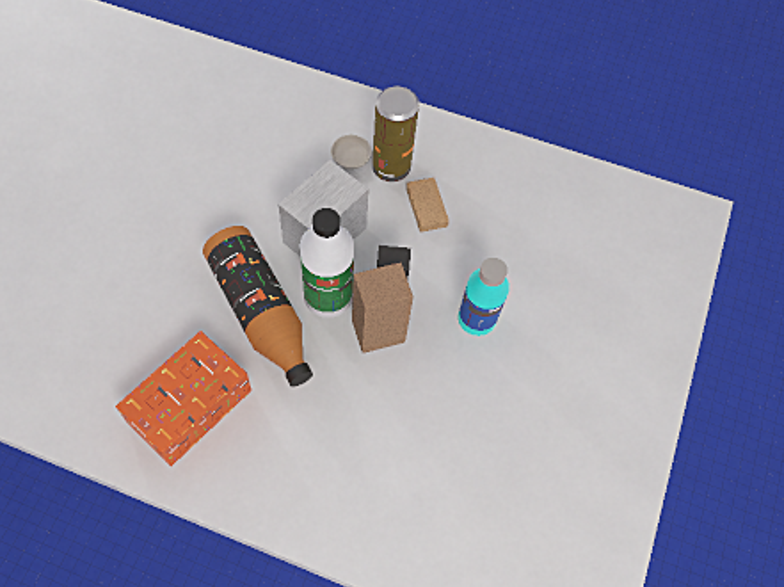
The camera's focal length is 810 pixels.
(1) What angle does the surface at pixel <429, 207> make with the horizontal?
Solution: 0°
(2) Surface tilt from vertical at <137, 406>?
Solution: 90°
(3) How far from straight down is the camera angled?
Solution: 28°
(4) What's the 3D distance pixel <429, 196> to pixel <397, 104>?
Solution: 13.8 cm
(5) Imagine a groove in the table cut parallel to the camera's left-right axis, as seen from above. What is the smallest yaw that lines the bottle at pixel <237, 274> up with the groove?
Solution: 60°
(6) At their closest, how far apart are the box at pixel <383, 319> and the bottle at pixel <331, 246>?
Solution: 1.6 cm
